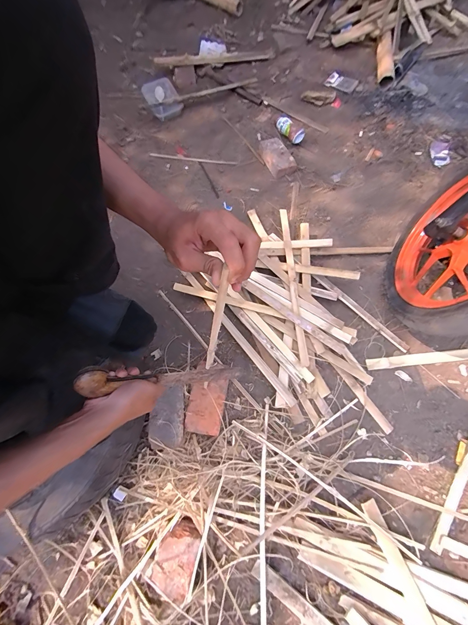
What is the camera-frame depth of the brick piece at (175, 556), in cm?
58.9
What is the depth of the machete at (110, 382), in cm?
53.3
